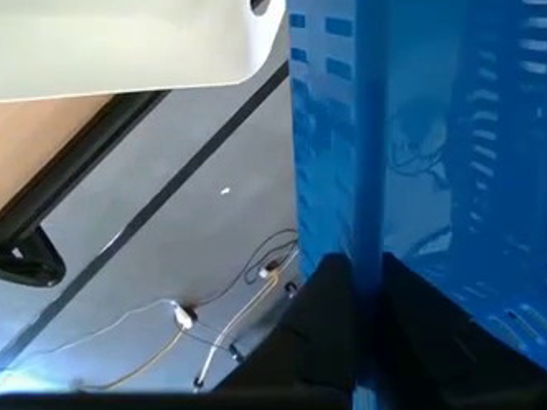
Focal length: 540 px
From the lens, the point at x=411, y=13 is about 0.2 m away.
The point at x=264, y=213 and the point at x=228, y=274 are 0.3 m apart.
Of the point at x=216, y=165 and the point at x=157, y=340, the lower depth value goes to the point at x=216, y=165.
Between the point at x=206, y=177 and the point at x=198, y=288, the more distant from the lens is the point at x=198, y=288.
The range from the camera to the point at x=264, y=213 is 1.8 m.
